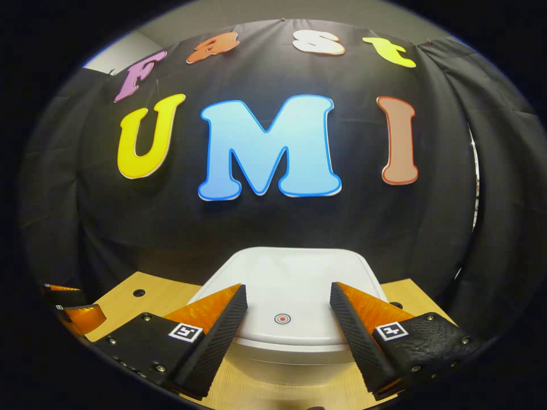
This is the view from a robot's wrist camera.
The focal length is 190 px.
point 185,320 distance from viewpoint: 7.8 cm.
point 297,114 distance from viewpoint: 41.9 cm.
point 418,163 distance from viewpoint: 42.2 cm.
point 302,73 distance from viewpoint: 41.2 cm.
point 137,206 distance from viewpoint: 51.4 cm.
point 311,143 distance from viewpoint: 42.6 cm.
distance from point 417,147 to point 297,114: 39.3 cm.
